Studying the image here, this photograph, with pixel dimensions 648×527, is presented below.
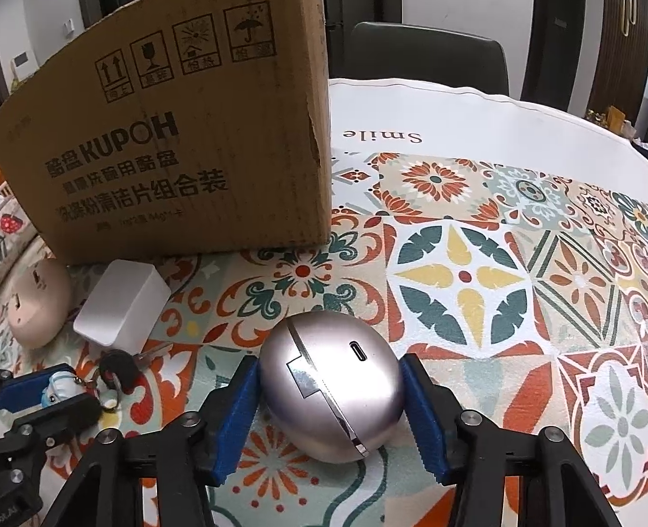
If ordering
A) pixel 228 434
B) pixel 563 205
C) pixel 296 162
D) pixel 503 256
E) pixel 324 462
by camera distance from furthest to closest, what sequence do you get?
pixel 563 205 → pixel 503 256 → pixel 296 162 → pixel 324 462 → pixel 228 434

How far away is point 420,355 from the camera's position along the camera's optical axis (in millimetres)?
123

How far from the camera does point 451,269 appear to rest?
155 mm

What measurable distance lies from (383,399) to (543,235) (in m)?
0.17

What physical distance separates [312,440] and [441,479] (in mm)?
43

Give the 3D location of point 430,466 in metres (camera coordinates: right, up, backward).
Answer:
(0.030, -0.057, -0.066)

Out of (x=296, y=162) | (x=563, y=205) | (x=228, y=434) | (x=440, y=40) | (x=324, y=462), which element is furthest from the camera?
(x=440, y=40)

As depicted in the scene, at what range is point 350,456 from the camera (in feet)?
0.28

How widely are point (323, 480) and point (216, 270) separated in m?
0.13

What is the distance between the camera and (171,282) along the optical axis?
0.16 metres

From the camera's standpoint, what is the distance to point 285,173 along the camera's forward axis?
0.13 meters

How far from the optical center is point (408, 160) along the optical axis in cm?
23.6

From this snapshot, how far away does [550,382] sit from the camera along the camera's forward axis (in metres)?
0.10

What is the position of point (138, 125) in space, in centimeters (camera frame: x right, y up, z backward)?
(-8.2, 6.3, -10.4)

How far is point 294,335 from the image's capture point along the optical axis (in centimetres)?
10.3

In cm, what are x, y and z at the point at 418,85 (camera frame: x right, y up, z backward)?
(15.0, 29.2, -40.5)

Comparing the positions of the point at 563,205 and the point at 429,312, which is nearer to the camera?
the point at 429,312

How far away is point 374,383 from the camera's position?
0.09 metres

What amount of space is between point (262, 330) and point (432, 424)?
0.09 metres

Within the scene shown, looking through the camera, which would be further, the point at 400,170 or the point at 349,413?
the point at 400,170

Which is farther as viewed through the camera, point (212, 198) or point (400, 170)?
point (400, 170)

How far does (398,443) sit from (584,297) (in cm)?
14.7

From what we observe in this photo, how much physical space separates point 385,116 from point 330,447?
1.080 ft
